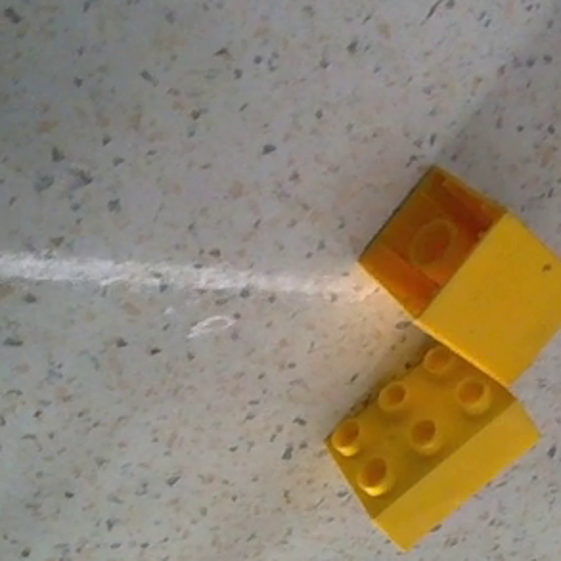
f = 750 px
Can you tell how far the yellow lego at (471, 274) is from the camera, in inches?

Close to 6.4 inches.

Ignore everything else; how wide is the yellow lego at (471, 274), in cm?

Roughly 3.1 centimetres.

